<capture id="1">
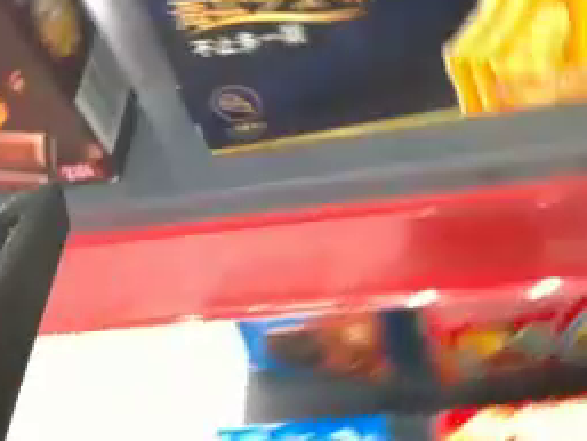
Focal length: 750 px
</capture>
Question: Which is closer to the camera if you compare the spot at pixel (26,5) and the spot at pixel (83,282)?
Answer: the spot at pixel (26,5)

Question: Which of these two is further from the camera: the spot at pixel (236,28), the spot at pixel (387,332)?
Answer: the spot at pixel (387,332)

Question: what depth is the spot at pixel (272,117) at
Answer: around 246 mm

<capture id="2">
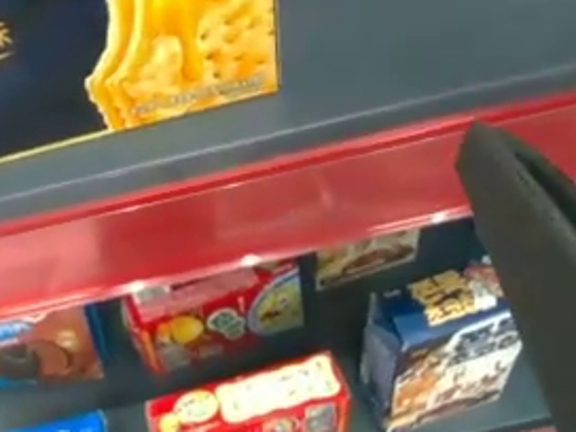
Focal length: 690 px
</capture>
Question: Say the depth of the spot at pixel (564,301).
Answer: around 105 mm

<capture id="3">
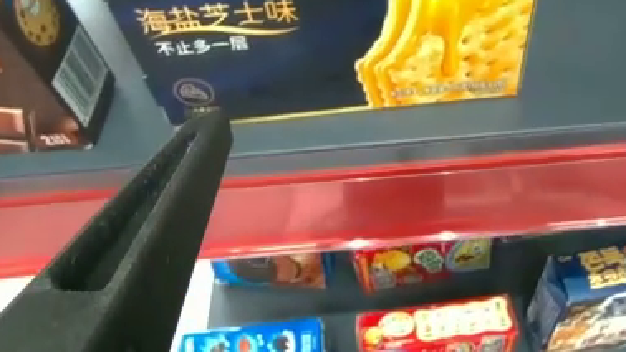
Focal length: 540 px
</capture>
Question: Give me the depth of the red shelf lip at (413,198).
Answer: around 226 mm

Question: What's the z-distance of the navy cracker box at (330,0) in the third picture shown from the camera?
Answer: around 189 mm

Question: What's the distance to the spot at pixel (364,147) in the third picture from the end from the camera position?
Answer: around 243 mm

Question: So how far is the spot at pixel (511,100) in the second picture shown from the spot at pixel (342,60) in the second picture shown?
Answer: around 61 mm

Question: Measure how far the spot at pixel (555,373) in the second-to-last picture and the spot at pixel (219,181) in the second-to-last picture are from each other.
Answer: around 153 mm

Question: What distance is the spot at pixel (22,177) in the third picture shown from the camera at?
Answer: around 238 mm

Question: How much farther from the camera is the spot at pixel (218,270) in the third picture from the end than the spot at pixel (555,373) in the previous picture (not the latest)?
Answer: 142 mm

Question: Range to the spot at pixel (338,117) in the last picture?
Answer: around 233 mm

